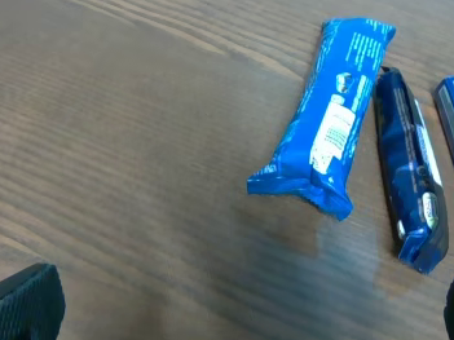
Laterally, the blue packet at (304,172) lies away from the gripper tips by 2.8 cm to the right.
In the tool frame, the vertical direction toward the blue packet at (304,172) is down.
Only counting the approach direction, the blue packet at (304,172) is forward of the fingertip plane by 11.7 cm.
